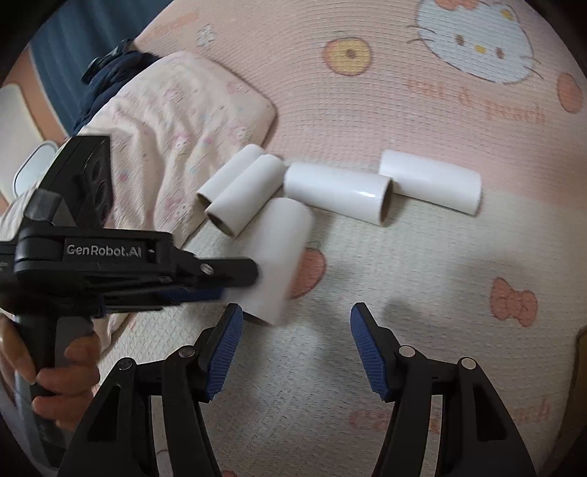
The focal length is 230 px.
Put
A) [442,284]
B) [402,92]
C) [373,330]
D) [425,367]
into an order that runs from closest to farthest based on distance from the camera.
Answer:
[425,367] → [373,330] → [442,284] → [402,92]

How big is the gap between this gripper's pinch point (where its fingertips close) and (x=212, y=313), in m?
0.064

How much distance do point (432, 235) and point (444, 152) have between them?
0.140 metres

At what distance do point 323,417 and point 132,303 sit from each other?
122mm

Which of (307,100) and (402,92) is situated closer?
(402,92)

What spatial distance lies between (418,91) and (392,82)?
0.033 metres

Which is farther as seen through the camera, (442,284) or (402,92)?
(402,92)

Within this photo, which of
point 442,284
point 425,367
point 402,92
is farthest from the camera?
point 402,92

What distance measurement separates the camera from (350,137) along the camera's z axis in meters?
0.242

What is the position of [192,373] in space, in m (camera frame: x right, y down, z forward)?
(-0.036, 0.045, 0.064)

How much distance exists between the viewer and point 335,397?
0.096 metres

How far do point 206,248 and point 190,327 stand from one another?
75 millimetres

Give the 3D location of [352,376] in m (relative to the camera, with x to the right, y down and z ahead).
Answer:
(0.030, 0.068, 0.100)

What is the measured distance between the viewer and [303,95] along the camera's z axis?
256 mm

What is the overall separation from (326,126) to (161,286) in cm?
25.4

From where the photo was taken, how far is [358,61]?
199 mm

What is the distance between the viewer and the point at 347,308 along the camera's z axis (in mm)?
125

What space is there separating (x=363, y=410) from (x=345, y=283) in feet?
0.250

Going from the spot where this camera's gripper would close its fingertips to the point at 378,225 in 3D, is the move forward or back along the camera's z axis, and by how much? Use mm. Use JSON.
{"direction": "forward", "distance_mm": 25}

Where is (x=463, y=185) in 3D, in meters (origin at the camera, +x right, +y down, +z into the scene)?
(0.135, -0.048, 0.138)

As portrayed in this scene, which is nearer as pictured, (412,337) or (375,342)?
(375,342)

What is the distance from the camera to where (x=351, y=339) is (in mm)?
113

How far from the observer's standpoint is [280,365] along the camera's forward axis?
0.375 ft

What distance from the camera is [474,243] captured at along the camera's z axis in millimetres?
120

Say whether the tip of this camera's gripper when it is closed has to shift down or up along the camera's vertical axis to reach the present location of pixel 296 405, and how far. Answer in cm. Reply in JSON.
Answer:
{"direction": "down", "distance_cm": 4.8}

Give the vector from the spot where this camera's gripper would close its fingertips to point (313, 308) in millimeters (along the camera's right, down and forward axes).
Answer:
(10, 1, 2)

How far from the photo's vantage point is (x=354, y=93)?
224 mm
